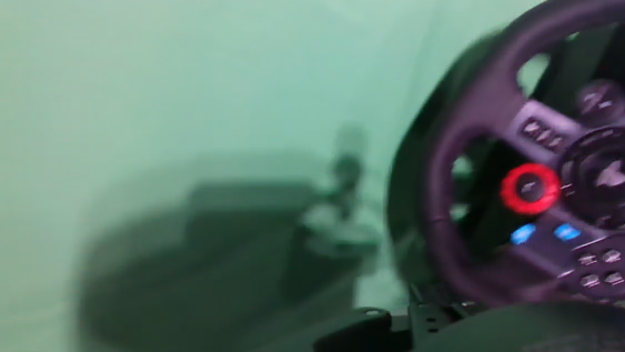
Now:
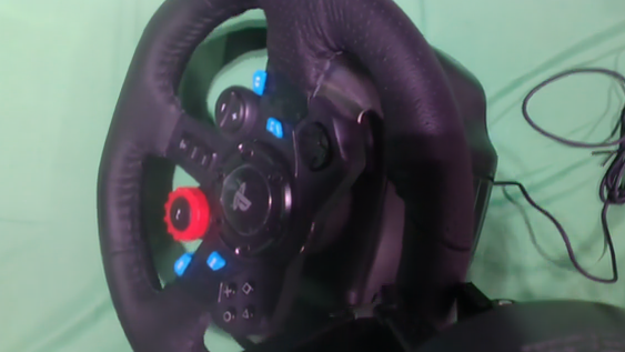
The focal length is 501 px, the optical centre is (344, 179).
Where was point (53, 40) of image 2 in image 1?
[354, 35]
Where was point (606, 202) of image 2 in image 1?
out of view
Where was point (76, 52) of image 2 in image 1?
[369, 49]
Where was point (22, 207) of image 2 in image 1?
[291, 182]
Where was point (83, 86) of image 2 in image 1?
[368, 80]
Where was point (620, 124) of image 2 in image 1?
out of view
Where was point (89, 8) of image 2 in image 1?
[390, 12]
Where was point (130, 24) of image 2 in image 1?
[419, 32]
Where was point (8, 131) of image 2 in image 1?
[296, 110]
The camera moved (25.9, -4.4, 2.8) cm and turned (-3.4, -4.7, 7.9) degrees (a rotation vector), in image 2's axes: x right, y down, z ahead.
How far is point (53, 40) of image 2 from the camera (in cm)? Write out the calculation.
In image 1: (354, 35)
Lens distortion: small
Without the rotation = (354, 35) rotated by (3.4, 4.7, -7.9) degrees = (373, -1)
Disparity in x = 373 − 53 = 320 px
Pixels from centre = 373 − 344 = 29 px
Depth = (focal length × move right − pixels from centre × move ahead) / disparity = (501 × 25.9 − 29 × 2.8) / 320 = (12975.9 − 81.2) / 320 = 12894.7 / 320 = 40.3 cm
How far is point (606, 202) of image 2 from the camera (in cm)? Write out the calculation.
In image 1: out of view, so can't triangulate
Depth by eye ≈ 52.3 cm
